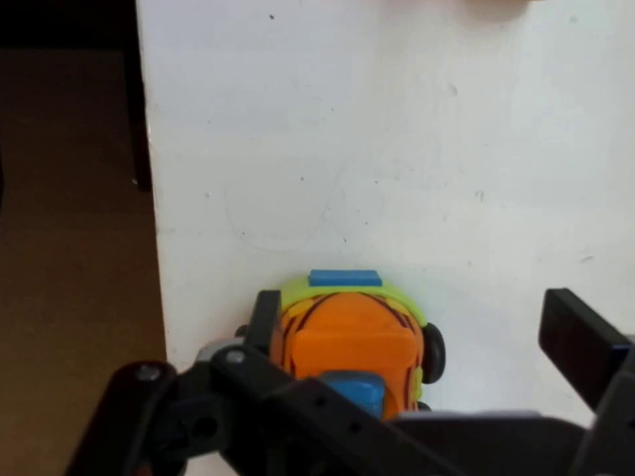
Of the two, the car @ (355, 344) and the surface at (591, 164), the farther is the surface at (591, 164).
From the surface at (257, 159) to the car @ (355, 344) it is 9.2 cm.
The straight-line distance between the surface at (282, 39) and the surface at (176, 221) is 9.1 cm.
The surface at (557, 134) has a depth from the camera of 22.0 cm.
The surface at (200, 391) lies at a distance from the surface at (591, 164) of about 20.3 cm.
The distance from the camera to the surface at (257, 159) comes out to 21.5 cm.
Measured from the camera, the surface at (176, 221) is 21.9 cm away.
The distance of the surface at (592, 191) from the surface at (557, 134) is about 3.3 cm.
